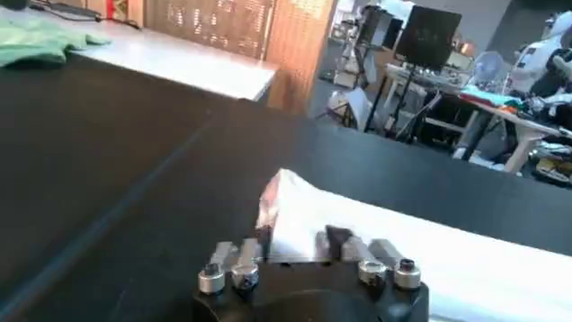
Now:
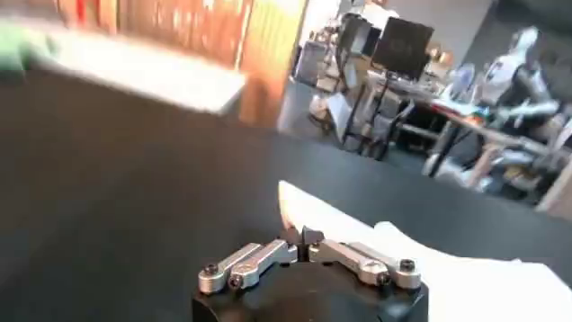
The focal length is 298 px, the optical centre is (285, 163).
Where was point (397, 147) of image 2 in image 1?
[421, 142]
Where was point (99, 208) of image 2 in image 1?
[159, 192]
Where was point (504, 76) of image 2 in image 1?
[538, 64]
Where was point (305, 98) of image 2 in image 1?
[324, 94]
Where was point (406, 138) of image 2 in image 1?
[429, 133]
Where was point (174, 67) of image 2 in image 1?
[204, 59]
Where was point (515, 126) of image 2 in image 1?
[551, 116]
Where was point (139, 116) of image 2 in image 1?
[181, 104]
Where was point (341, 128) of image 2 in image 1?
[362, 122]
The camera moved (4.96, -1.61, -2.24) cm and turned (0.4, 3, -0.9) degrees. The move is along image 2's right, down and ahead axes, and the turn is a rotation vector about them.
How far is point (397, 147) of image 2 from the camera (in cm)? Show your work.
In image 1: (421, 142)
Lens distortion: small
Corrected for the turn = (421, 142) rotated by (-0.4, -3, 0.9) degrees = (403, 146)
Parallax in x = 403 - 397 = 6 px, too small to triangulate
Estimated depth ≈ 390.9 cm
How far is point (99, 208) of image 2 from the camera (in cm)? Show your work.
In image 1: (159, 192)
Lens distortion: small
Corrected for the turn = (159, 192) rotated by (-0.4, -3, 0.9) degrees = (140, 193)
Parallax in x = 140 - 99 = 41 px
Pixels from centre = 140 - 285 = -145 px
Depth = (focal length · move right - pixels from centre · move ahead) / parallax = (298 · 4.96 - (-145) · (-2.24)) / 41 = (1478.08 - 324.8) / 41 = 1153.28 / 41 = 28.1 cm
